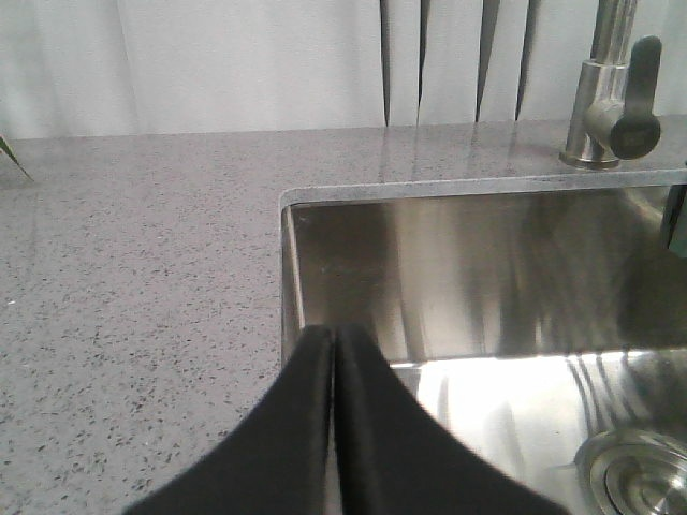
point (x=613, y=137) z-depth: 0.432 m
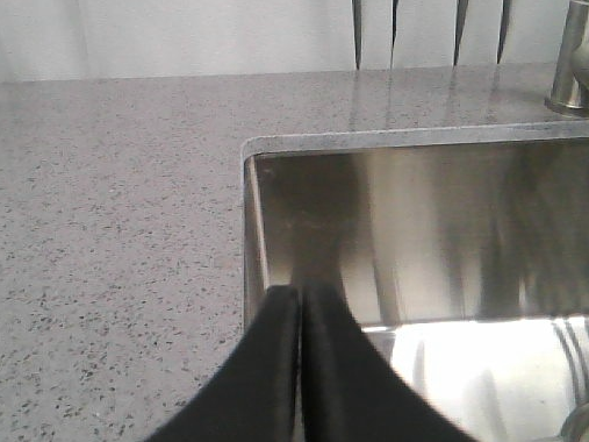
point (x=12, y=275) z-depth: 0.306 m
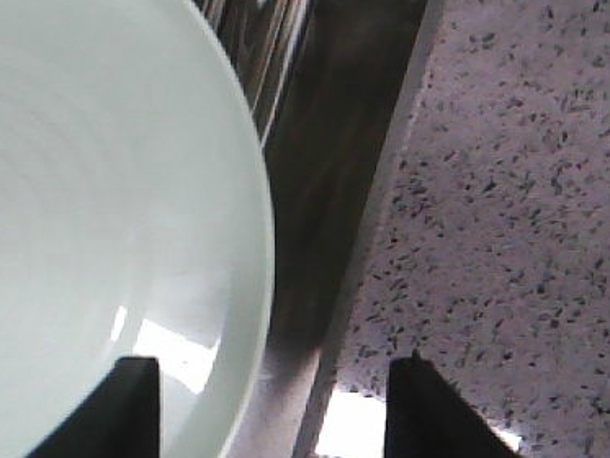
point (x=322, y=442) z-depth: 0.193 m
